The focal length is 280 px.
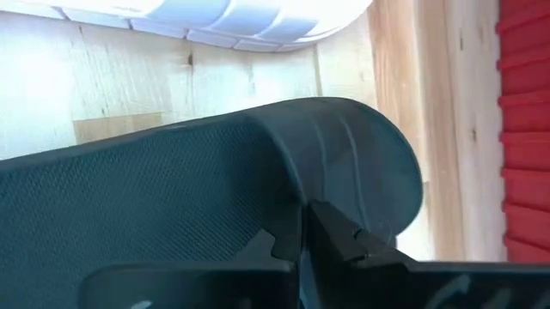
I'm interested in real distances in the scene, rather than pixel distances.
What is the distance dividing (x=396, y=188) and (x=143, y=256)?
142 millimetres

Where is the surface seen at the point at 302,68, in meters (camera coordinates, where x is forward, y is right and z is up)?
(0.171, 0.017, 0.054)

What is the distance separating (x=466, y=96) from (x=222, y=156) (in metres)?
0.222

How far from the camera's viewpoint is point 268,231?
0.073m

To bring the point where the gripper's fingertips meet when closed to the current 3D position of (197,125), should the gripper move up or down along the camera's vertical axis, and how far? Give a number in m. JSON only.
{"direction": "up", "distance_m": 0.032}

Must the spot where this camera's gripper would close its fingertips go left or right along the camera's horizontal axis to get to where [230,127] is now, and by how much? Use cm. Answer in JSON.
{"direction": "left", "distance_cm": 3.0}

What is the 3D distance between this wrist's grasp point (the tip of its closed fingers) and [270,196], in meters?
0.018

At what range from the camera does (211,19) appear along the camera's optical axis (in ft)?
0.371

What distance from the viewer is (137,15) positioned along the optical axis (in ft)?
0.359

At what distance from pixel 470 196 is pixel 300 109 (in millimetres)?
195

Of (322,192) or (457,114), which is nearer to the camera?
(322,192)

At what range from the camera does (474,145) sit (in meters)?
0.240

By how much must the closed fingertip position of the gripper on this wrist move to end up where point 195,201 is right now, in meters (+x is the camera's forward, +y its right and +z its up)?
(0.009, -0.045, 0.000)

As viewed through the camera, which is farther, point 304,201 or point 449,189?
point 449,189

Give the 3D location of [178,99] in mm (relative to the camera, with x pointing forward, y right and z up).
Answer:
(144, -50, 29)

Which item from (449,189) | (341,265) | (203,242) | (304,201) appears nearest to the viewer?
(341,265)

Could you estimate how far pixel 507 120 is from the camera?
24.4 cm

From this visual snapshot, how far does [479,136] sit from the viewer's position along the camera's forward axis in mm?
242

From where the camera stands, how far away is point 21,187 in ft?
0.320

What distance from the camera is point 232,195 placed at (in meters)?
0.121

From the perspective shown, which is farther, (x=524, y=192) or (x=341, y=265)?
(x=524, y=192)

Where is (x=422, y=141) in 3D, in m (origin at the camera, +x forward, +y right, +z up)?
(0.215, 0.114, 0.012)

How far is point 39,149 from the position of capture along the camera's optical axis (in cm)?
12.3

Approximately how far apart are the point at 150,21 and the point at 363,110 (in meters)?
0.118

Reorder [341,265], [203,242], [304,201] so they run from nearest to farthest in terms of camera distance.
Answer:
[341,265]
[304,201]
[203,242]

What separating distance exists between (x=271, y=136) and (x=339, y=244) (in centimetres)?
5.7

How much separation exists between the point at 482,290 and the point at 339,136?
0.111 meters
